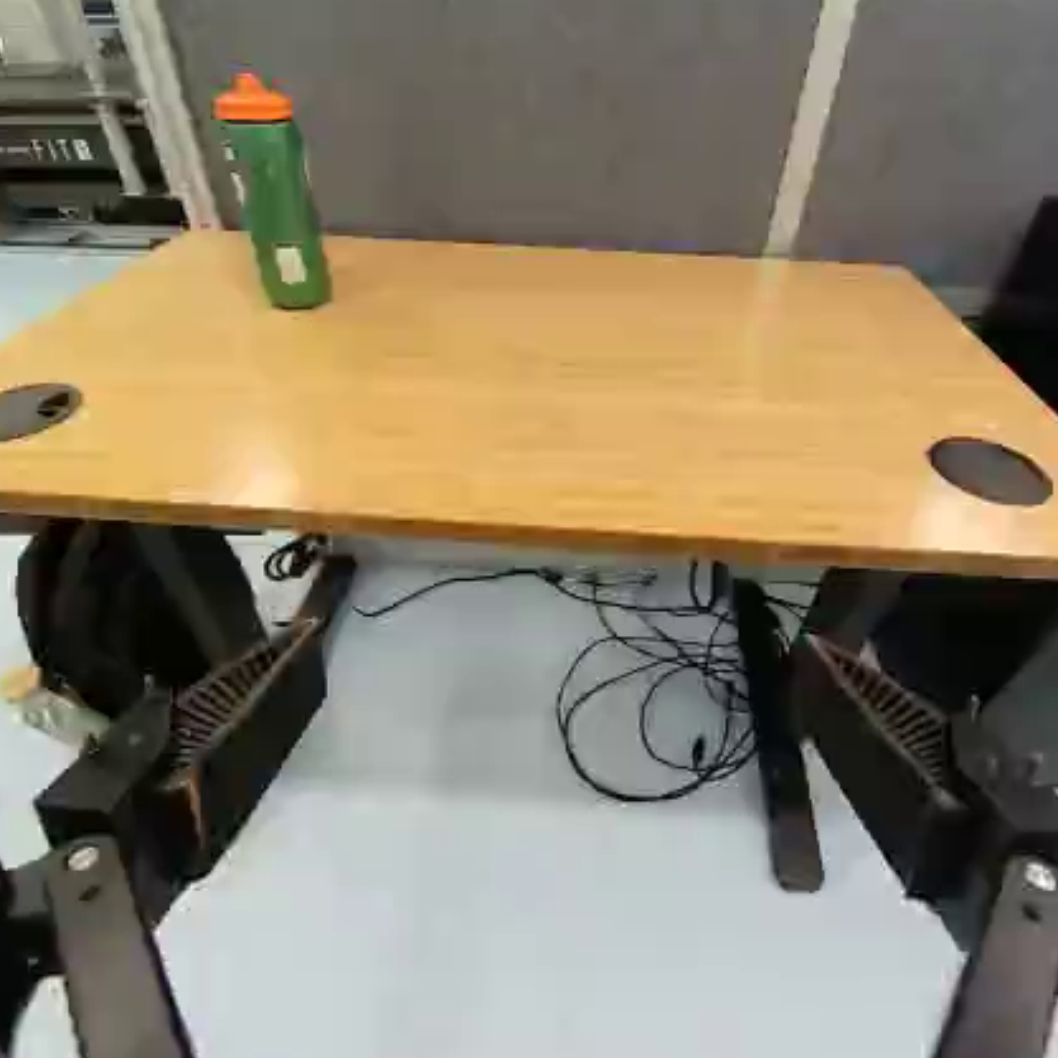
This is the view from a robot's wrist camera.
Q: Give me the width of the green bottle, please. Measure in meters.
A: 0.070 m
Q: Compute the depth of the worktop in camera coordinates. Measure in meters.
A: 0.578 m
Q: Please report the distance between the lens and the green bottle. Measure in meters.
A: 0.632 m
